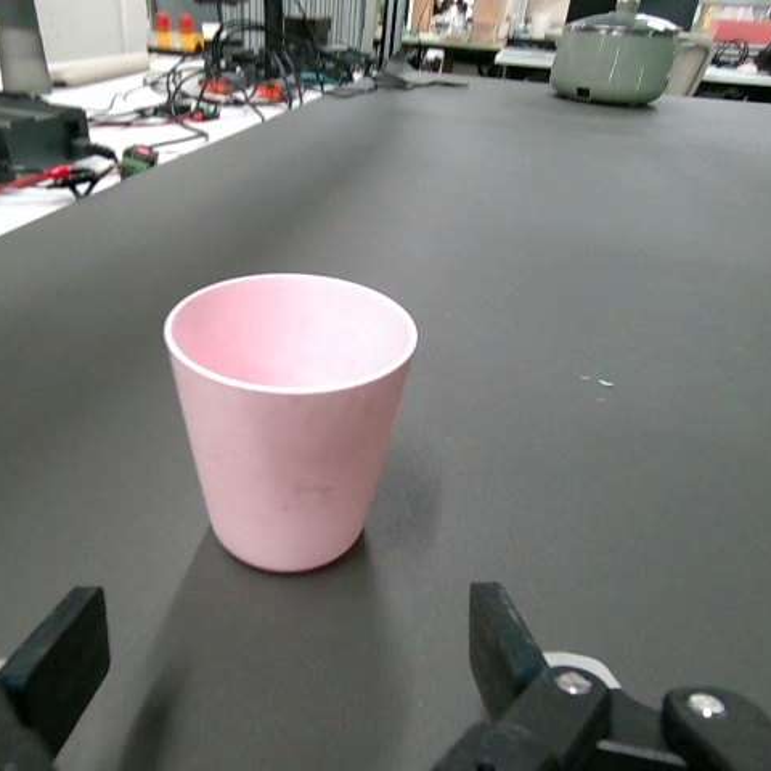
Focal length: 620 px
Tell me the sideways offset of the pink cup near column 291, row 362 relative to the end effector. I need it in mm. Count right as positive.

-5

Would a 160 millimetres advance of the TCP along its approach vector fall short of the pink cup near column 291, row 362? Reply YES or NO.

NO

In the gripper's frame of reference, is the pink cup near column 291, row 362 up or down from the jaws' axis, and how much (mm)? Use signs: + is up.

+67

